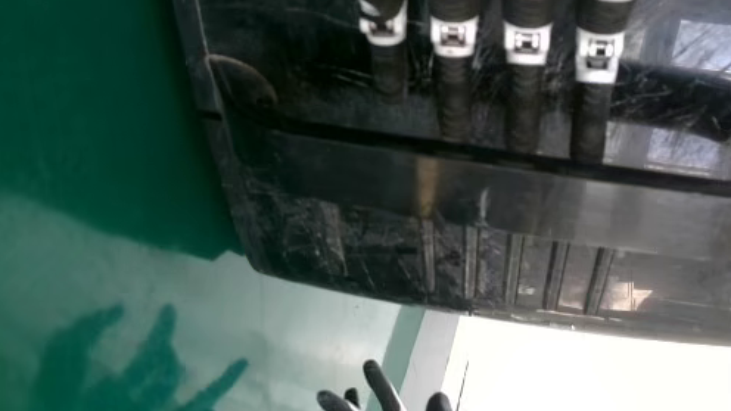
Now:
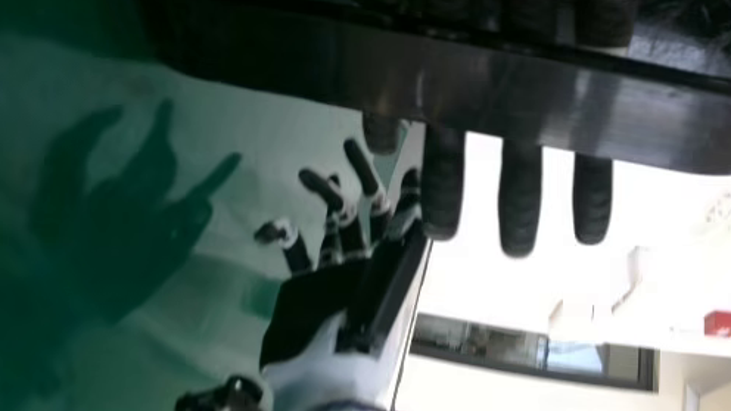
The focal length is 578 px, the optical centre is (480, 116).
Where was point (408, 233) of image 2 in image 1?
out of view
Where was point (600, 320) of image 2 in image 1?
out of view
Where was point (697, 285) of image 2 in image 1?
out of view
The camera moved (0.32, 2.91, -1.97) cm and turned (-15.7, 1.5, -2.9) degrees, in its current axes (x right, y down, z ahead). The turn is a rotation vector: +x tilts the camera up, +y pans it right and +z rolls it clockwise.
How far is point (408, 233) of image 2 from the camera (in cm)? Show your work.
Same point in image 1: out of view, so can't triangulate
Depth: about 29.4 cm
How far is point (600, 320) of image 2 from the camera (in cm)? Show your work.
Same point in image 1: out of view, so can't triangulate
Depth: about 125.6 cm
